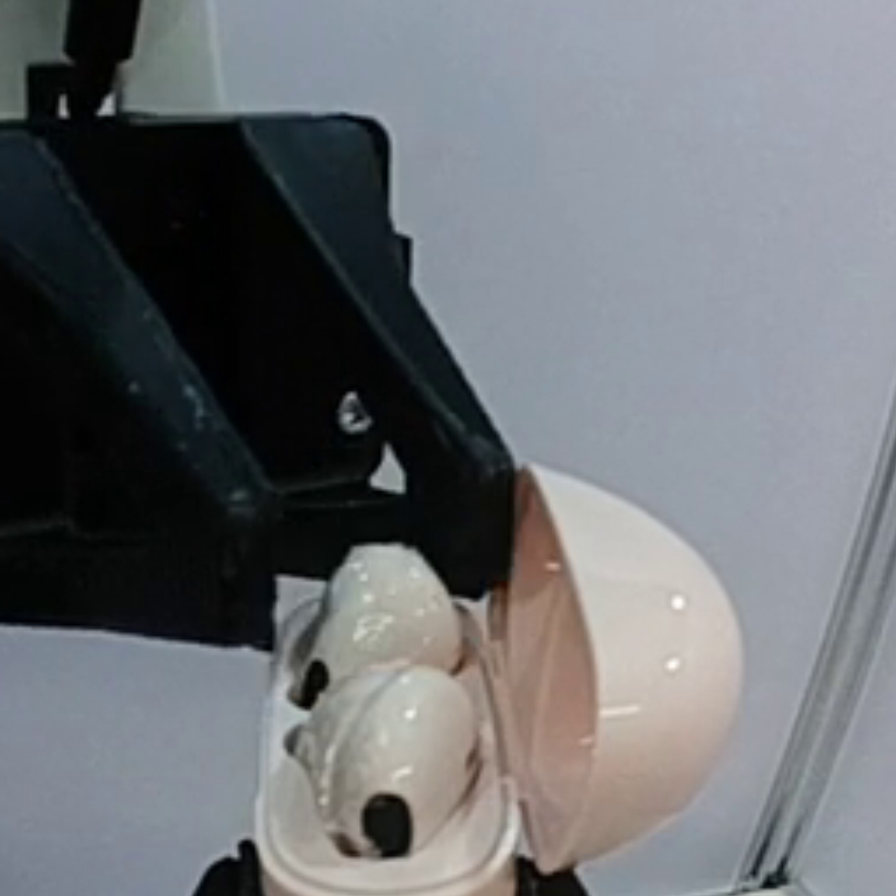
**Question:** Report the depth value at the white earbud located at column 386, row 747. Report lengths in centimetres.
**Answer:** I'd say 8.2 centimetres.

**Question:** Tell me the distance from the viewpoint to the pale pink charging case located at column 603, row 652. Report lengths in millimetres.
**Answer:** Roughly 80 millimetres.

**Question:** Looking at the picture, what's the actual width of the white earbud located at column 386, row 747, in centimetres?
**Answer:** It's about 1.3 centimetres across.

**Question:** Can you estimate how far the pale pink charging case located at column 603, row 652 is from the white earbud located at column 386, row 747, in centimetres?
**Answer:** Best guess: 1.7 centimetres.

